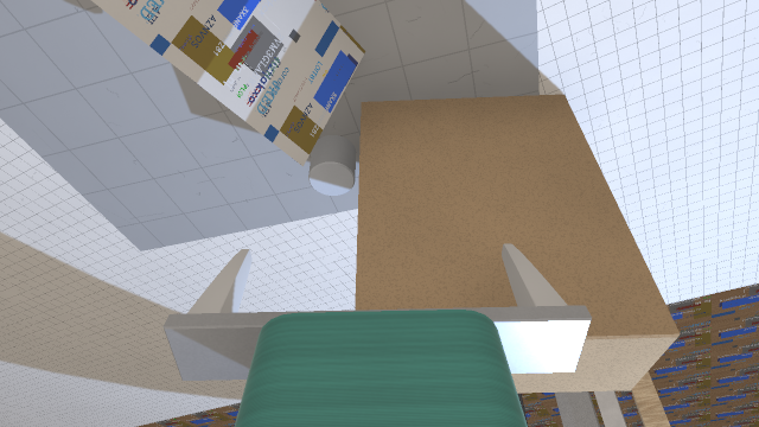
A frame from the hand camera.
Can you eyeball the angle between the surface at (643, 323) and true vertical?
0°
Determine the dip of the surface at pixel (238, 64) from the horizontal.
59°
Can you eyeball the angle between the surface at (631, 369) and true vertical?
90°
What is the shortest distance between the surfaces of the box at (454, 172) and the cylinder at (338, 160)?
6 mm
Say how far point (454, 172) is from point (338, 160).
75 mm
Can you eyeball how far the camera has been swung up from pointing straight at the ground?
47°
